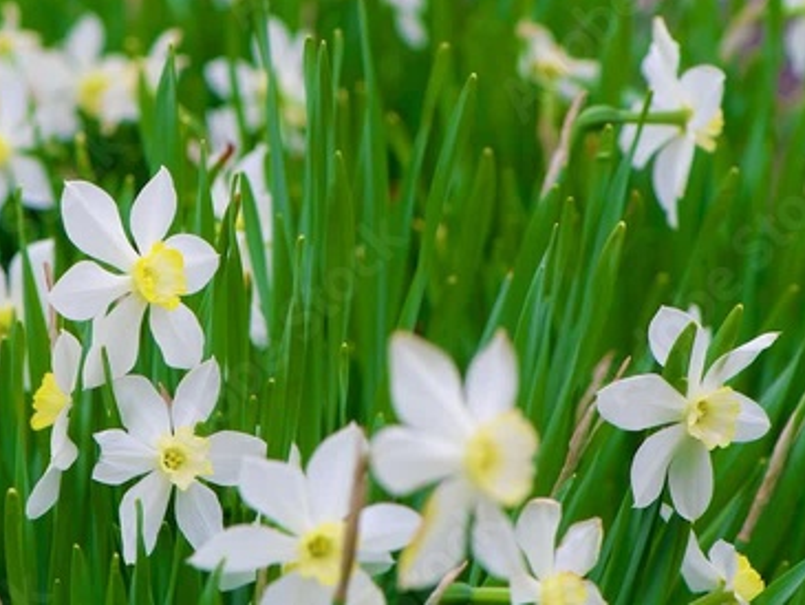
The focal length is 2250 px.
Find the distance between the surface at (717,367) and the camera.
(A) 1.383m
(B) 2.420m
(C) 0.790m
(D) 4.237m
C
Depth reading at the yellow flower center at (501,458)?
(A) 1.274m
(B) 0.618m
B
Nearer to camera: the white petal at (437,537), or the green flower stem at (475,595)?
(A) the green flower stem
(B) the white petal
B
What depth does the camera see the daffodil bloom facing camera at (453,449) at?
(A) 0.313m
(B) 0.617m
B
